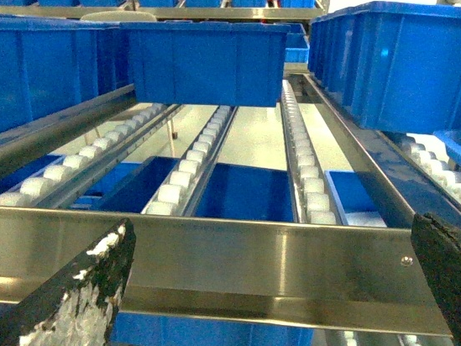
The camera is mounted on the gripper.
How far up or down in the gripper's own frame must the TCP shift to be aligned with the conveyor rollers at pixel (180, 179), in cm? down 16.0
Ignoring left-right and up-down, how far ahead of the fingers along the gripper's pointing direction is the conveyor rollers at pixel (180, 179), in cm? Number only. 25.2
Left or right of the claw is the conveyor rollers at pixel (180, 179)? left
